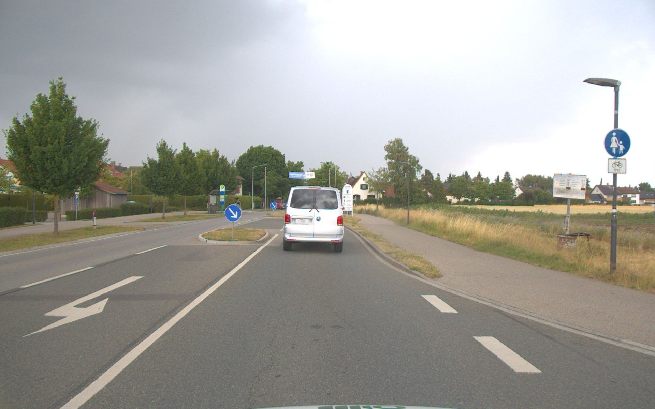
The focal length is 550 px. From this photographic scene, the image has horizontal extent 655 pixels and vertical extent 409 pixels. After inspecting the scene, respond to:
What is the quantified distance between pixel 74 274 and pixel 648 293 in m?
11.0

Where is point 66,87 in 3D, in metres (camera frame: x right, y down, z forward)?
(-13.78, -5.61, 28.42)

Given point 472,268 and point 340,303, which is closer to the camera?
point 340,303

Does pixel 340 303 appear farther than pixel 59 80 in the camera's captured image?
No

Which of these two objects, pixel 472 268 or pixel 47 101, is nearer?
pixel 472 268

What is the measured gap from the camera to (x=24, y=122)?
90.0 ft

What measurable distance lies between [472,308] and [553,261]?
7287 mm

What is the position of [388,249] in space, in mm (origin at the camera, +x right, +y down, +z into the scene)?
(1738, 1431, 17180)

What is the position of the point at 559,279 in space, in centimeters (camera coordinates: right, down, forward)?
(478, 157, 1158)

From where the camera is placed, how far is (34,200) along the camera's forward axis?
73489mm

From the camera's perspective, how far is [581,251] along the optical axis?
16.6 metres

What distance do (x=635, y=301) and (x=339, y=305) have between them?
4.93 meters

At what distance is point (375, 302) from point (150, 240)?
47.6 feet

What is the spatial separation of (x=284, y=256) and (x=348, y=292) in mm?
5928

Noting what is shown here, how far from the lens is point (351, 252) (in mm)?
17239

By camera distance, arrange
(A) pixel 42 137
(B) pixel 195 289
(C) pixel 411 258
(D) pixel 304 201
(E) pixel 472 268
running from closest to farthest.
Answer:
(B) pixel 195 289
(E) pixel 472 268
(C) pixel 411 258
(D) pixel 304 201
(A) pixel 42 137

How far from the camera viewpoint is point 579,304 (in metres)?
8.82

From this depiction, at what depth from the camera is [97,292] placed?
9.04 meters

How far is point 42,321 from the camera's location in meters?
6.91

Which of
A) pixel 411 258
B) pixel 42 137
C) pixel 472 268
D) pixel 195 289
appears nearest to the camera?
pixel 195 289

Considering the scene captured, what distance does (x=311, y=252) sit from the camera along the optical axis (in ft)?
55.4

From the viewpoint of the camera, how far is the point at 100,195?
54.8 metres

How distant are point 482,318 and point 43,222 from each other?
3758cm
